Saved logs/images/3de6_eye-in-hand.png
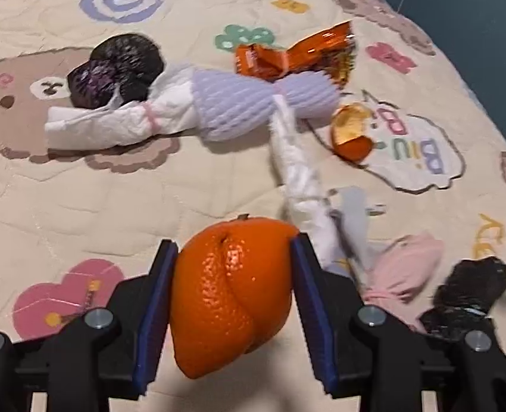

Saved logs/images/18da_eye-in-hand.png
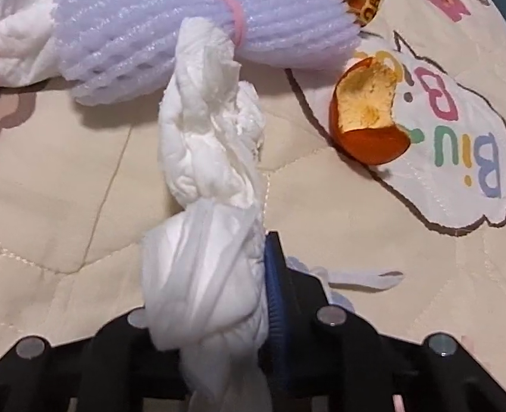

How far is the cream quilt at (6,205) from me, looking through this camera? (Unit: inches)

4.6 inches

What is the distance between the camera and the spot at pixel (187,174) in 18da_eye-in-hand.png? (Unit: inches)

4.3 inches

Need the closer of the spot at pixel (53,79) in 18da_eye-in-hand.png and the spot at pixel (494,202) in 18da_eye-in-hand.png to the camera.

The spot at pixel (53,79) in 18da_eye-in-hand.png

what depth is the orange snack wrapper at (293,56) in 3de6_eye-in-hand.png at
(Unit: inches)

14.5 inches

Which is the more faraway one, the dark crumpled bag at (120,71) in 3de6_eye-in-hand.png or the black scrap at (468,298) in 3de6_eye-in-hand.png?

The dark crumpled bag

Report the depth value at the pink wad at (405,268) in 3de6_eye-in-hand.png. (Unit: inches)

9.7 inches

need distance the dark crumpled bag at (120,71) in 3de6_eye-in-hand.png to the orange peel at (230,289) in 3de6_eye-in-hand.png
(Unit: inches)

9.5 inches

